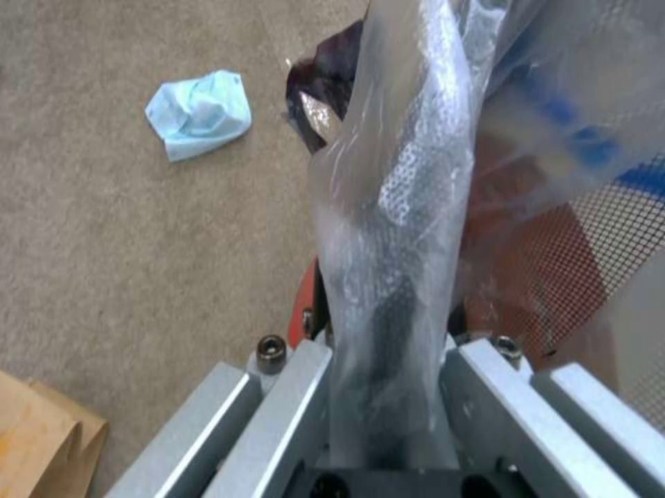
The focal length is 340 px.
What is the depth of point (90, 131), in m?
0.419
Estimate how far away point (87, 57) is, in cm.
44.4
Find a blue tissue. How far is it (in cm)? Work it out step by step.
Position in the image: (199, 115)
Opposite edges: (151, 128), (247, 100)
Size in the image = sqrt((247 - 151)^2 + (128 - 100)^2) = 100 px
Real size ≈ 12.3 cm
Distance from the camera = focal length * real size / size in the image = 340 * 12.3 / 100 = 41.8 cm
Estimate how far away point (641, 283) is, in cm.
16.8
